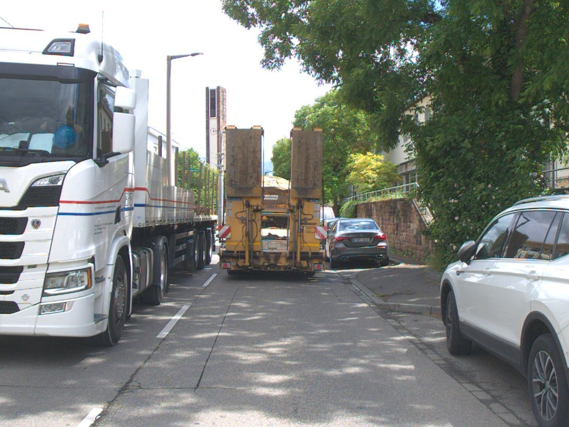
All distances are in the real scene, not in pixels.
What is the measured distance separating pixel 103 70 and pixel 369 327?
488cm

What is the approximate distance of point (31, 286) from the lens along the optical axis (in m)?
6.72

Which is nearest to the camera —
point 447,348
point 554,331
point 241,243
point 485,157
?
point 554,331

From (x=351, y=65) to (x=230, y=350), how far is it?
8.96m

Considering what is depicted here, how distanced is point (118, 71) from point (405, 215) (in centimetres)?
1594

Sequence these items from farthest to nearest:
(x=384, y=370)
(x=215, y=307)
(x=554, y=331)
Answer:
(x=215, y=307) → (x=384, y=370) → (x=554, y=331)

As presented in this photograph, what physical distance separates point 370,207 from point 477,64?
674 inches

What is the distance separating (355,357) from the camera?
7.23m

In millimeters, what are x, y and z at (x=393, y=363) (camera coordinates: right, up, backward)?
(1155, -1510, -6910)

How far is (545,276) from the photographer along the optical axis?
4.85 meters

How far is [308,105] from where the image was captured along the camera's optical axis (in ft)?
142

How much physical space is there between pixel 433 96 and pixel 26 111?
28.3 feet

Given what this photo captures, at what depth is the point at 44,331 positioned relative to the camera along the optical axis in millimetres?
6831

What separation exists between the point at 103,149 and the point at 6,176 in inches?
40.6

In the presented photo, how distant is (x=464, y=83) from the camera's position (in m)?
13.0

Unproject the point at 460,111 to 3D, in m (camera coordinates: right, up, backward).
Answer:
(4.08, 2.26, -15.18)

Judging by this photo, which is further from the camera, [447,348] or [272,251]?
[272,251]

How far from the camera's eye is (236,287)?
47.0 feet

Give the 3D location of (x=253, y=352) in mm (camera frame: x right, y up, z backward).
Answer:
(-353, -1506, -7451)

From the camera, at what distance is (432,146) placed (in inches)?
510

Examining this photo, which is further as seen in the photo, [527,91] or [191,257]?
[191,257]

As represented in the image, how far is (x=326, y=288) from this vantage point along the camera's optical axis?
14.3 m

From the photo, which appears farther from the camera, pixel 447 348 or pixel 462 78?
pixel 462 78
